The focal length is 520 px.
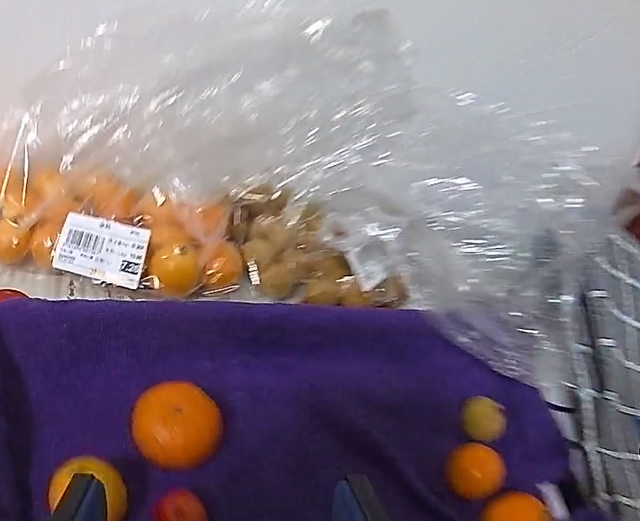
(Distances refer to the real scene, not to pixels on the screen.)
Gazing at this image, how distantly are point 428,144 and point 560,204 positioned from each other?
10.2 centimetres

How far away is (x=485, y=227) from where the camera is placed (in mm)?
355

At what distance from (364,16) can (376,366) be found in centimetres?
26.5

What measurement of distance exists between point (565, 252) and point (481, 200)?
0.238ft

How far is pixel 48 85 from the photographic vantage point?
0.280 m

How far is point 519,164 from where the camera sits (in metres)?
0.285

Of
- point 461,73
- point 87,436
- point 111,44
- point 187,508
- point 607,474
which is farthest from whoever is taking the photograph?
point 461,73

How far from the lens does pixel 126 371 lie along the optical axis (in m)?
0.250

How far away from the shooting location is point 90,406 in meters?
0.231

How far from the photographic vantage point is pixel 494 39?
43.0 cm

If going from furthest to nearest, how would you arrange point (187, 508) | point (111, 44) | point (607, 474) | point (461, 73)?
point (461, 73) → point (607, 474) → point (111, 44) → point (187, 508)

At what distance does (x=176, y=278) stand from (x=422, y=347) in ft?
0.525

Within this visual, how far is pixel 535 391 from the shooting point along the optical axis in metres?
0.316

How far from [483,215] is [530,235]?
0.038 meters

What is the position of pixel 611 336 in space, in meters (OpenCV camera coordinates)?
(0.245, 0.050, 0.376)

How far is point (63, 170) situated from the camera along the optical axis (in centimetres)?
29.5

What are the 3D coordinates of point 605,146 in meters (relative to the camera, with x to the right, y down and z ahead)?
(0.361, -0.156, 0.567)

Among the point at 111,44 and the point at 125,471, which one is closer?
the point at 125,471

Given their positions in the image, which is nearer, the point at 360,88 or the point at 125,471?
the point at 125,471

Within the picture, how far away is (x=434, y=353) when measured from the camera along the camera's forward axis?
0.326 metres

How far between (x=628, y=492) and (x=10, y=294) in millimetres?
442

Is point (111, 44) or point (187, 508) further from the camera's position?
point (111, 44)

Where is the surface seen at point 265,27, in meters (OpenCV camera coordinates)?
(-0.030, -0.162, 0.329)
